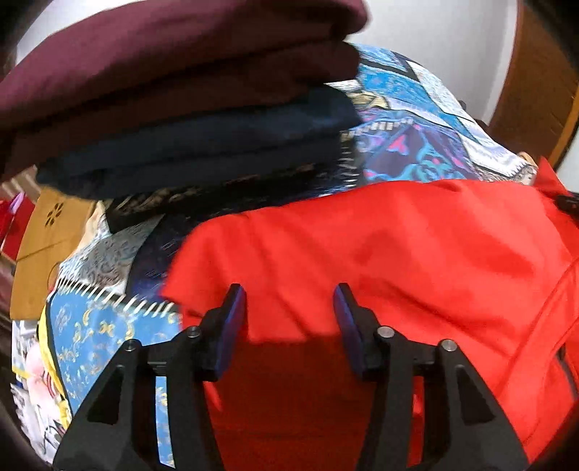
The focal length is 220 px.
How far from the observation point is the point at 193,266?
12.1cm

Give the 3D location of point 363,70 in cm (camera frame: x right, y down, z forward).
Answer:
(17.1, -37.6, 38.6)

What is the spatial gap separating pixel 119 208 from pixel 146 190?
0.043 meters

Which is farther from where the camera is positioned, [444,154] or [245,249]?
[444,154]

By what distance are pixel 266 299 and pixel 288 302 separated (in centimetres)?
1.3

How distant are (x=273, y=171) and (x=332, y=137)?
0.051 m

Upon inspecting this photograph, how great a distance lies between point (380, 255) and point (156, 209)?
21.4 cm

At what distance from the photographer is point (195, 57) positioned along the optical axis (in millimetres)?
67

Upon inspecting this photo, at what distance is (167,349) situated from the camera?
0.222 feet

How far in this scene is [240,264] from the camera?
0.408 feet

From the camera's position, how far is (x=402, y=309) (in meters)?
0.104

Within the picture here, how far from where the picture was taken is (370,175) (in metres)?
0.177

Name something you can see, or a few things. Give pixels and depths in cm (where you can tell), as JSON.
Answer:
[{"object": "mustard cloth", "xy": [44, 254]}, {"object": "patterned bedspread", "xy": [416, 119], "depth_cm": 22.8}, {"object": "large red garment", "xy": [398, 261]}]

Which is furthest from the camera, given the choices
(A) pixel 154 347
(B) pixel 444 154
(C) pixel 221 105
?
(B) pixel 444 154

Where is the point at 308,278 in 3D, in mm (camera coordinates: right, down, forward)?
(10, 23, 118)

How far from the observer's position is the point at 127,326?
0.432 ft

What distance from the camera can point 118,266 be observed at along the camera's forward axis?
15.4 cm

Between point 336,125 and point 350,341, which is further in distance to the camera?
point 336,125
